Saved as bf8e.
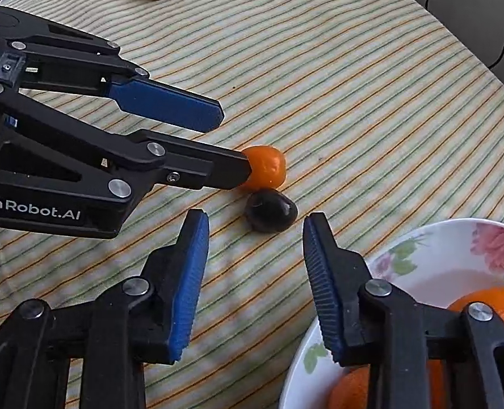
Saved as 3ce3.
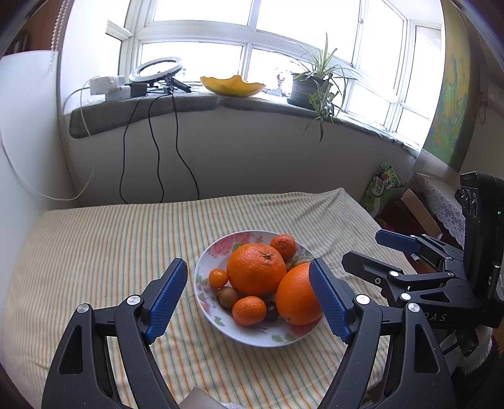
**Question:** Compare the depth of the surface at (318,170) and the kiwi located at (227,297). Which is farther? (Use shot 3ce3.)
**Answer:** the surface at (318,170)

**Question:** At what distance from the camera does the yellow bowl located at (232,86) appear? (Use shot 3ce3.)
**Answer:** ~41.7 cm

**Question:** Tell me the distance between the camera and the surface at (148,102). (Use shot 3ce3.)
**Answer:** ~37.3 cm

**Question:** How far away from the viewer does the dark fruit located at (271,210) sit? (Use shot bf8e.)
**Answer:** ~16.6 cm

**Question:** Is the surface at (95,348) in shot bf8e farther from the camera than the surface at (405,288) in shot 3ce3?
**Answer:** no

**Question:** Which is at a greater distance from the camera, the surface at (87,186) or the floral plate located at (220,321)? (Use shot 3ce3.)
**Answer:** the surface at (87,186)

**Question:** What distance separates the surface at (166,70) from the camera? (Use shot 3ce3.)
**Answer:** ~58.1 cm

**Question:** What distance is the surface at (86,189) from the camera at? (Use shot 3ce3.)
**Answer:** ~42.6 cm

